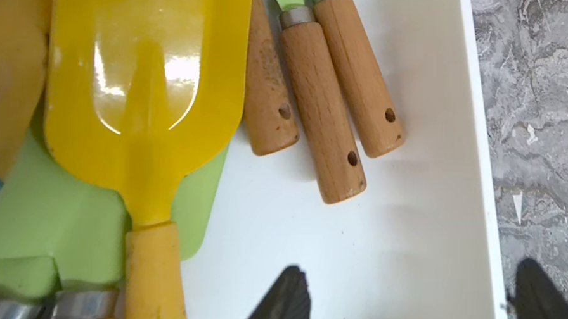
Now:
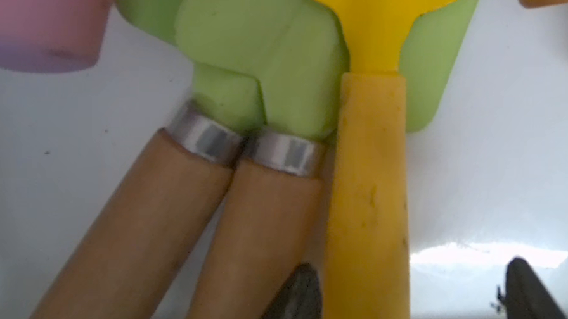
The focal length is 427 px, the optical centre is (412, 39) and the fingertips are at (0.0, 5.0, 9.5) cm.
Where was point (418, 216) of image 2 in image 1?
[194, 316]
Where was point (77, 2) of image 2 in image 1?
out of view
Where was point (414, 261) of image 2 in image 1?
out of view
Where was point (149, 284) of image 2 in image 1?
out of view
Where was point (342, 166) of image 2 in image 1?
[132, 299]
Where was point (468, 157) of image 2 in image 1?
[229, 263]
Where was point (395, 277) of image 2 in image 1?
out of view
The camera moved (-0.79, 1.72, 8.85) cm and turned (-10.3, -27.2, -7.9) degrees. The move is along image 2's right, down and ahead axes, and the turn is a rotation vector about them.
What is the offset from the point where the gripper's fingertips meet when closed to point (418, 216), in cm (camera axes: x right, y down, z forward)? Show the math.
Same point in image 1: (194, 316)
Lens distortion: small, but non-square pixels can throw off triangulation
Estimated depth ≈ 12.9 cm
Right of the camera ≈ 0.2 cm
Down from the camera ≈ 5.0 cm
Offset = (right, down, depth) − fingertips = (0.2, 5.0, 12.9) − (0.0, 5.0, 9.5) = (0.2, 0.0, 3.4) cm
Would the fingertips close on that exact spot? no
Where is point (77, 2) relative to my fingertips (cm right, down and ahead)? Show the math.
Same point in image 1: out of view, so can't triangulate
Estimated depth ≈ 8.3 cm
Right of the camera = (x − centre x) × depth ÷ focal length = (77 − 412) × 8.3 ÷ 427 = -6.5 cm
Down from the camera = (y − centre y) × depth ÷ focal length = (2 − 39) × 8.3 ÷ 427 = -0.7 cm
Offset = (right, down, depth) − fingertips = (-6.5, -0.7, 8.3) − (0.0, 5.0, 9.5) = (-6.5, -5.7, -1.2) cm
Would the fingertips close on that exact spot? no
